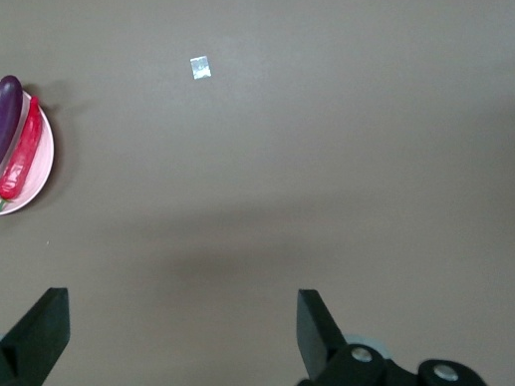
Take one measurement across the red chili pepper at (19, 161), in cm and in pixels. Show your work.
Real size: about 15.7 cm
Edge pixels: (0, 210), (39, 110)
Size in the image = sqrt((39 - 0)^2 + (210 - 110)^2) = 107 px
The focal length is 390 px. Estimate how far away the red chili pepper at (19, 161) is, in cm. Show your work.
Depth = focal length * real size / size in the image = 390 * 15.7 / 107 = 57.2 cm
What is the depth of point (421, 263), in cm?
56.1
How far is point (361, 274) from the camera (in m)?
0.565
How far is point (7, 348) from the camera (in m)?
0.112
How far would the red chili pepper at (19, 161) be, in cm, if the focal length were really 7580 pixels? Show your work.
Depth = focal length * real size / size in the image = 7580 * 15.7 / 107 = 1112.2 cm
